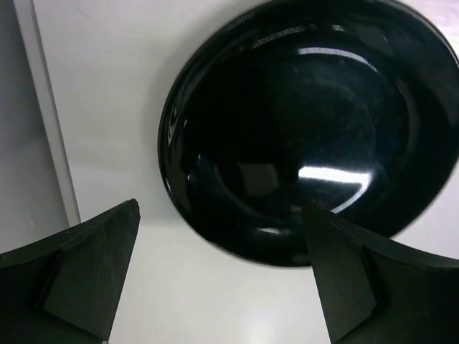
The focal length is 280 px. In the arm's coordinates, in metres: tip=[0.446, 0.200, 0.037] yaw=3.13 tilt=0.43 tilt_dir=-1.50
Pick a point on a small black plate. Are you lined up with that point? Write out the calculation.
Small black plate: at (320, 102)
Spot straight below the gripper: (220, 198)
Gap right in the image: about 0.048 m
Gap up in the image: about 0.054 m
Image right, in the arm's axes = (cos(yaw), sin(yaw)) = (cos(3.13), sin(3.13)) = (-1.000, 0.012)
Image up, in the arm's axes = (-sin(yaw), cos(yaw)) = (-0.012, -1.000)
Move = gap right * image right + gap up * image up = 0.048 * (-1.000, 0.012) + 0.054 * (-0.012, -1.000) = (-0.049, -0.053) m
Target = tip + move = (0.446, 0.200) + (-0.049, -0.053) = (0.397, 0.147) m
Distance to move = sqrt((-0.049)^2 + (-0.053)^2) = 0.072 m
Lined up (within 0.02 m)? 0.072 >= 0.02, so no
